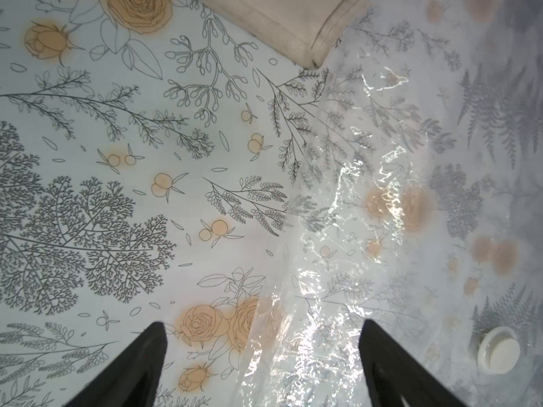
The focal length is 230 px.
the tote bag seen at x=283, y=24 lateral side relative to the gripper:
Right.
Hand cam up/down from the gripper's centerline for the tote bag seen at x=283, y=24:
Up.
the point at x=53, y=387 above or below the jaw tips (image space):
Below.
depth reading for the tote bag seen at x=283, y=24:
152 mm.
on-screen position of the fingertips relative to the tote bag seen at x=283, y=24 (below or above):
Below.
